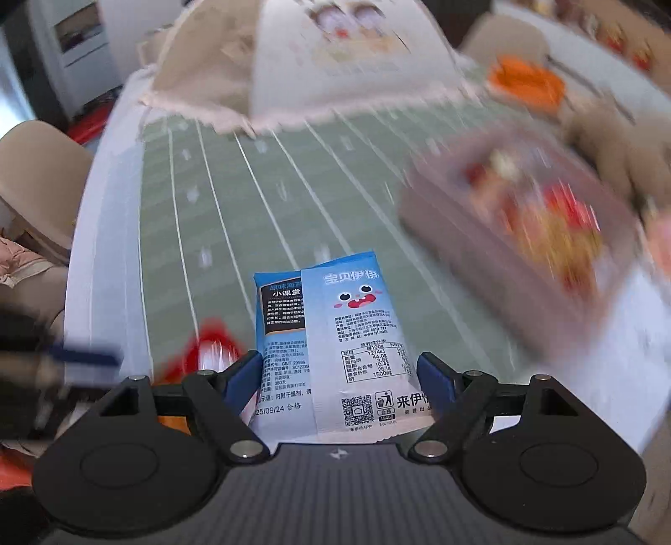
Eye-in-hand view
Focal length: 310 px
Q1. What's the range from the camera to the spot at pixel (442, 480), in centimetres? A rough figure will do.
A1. Approx. 5 centimetres

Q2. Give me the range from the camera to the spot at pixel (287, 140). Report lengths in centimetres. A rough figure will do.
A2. Approx. 38 centimetres

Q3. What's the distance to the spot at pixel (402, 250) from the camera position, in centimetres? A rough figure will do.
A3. Approx. 28 centimetres

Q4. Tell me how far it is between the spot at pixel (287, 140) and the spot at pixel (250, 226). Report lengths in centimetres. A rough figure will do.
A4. Approx. 15 centimetres

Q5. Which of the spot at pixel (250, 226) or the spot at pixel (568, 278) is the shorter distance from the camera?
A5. The spot at pixel (568, 278)

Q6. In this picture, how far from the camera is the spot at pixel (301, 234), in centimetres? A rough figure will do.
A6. Approx. 29 centimetres

